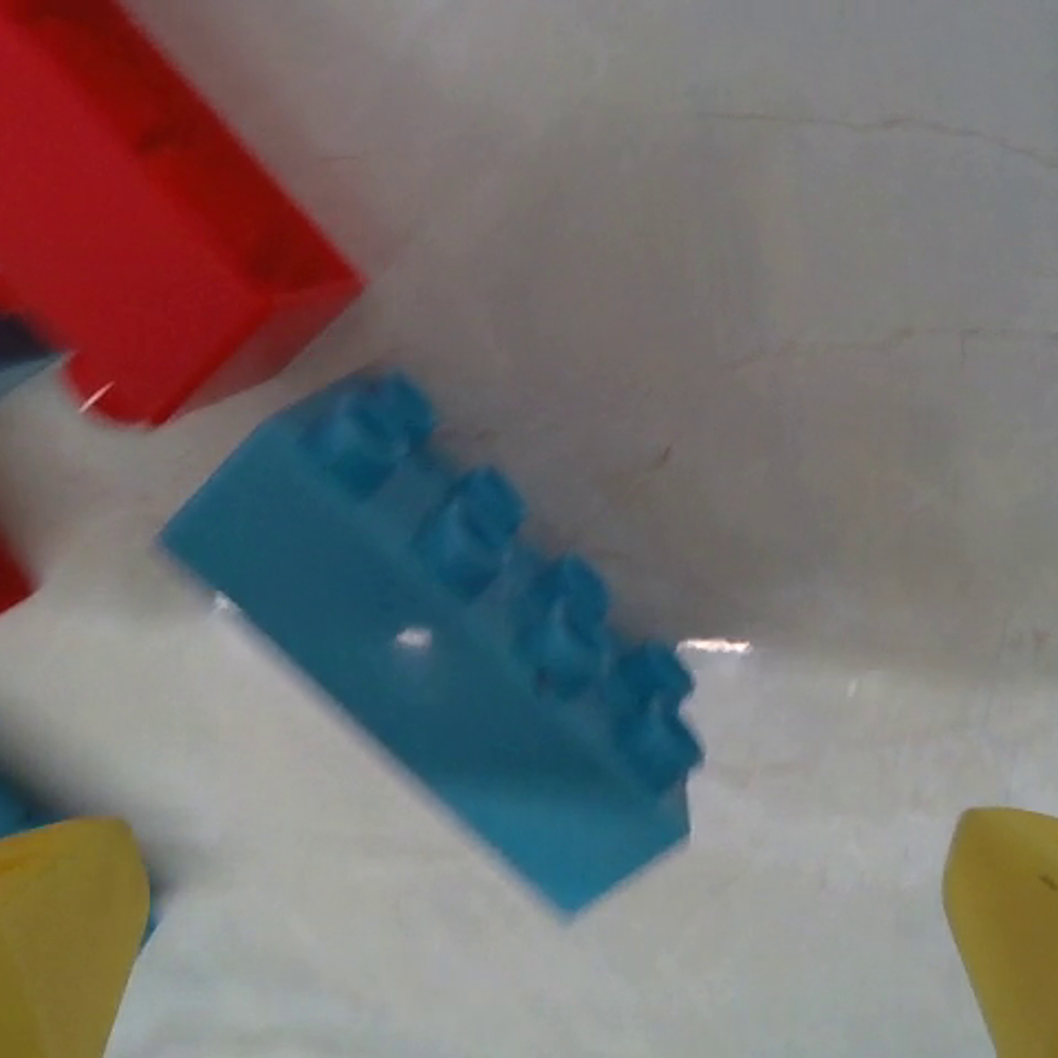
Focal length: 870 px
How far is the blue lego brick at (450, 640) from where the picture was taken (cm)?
about 9.1cm
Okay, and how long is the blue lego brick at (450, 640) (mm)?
about 62mm
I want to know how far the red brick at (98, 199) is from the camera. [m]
about 0.080m
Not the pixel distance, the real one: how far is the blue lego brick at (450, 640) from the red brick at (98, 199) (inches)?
about 2.1in
